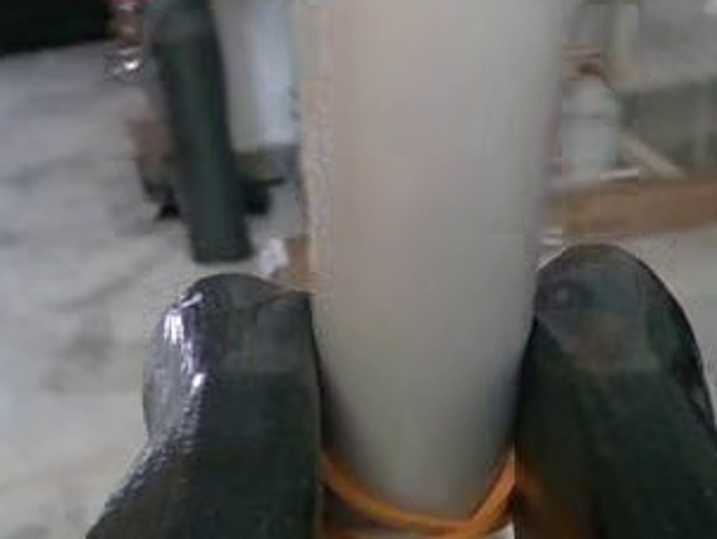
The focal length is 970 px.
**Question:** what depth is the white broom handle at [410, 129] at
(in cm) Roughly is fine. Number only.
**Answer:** 7

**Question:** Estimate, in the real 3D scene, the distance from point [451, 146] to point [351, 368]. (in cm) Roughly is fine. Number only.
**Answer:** 2

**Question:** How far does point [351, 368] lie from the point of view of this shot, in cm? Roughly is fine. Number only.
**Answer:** 8

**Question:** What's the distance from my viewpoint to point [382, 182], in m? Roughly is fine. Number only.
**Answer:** 0.07

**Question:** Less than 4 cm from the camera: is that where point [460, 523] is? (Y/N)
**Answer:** N

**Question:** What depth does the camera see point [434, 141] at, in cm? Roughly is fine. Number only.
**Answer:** 7

